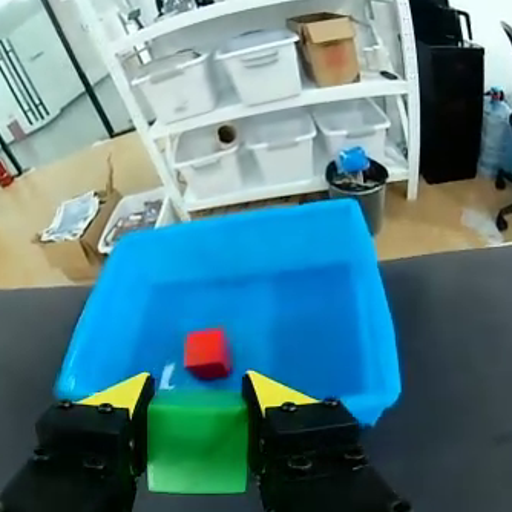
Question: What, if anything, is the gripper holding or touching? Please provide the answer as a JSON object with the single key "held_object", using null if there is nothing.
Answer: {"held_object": "green block"}

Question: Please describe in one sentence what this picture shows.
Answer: A gripper with black and yellow jaws holds a green block in front of a blue tray containing a red block on a dark surface, with white shelves of storage containers in the background.

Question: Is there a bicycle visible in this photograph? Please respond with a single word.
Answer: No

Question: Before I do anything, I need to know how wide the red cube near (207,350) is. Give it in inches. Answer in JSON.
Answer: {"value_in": 1.3}

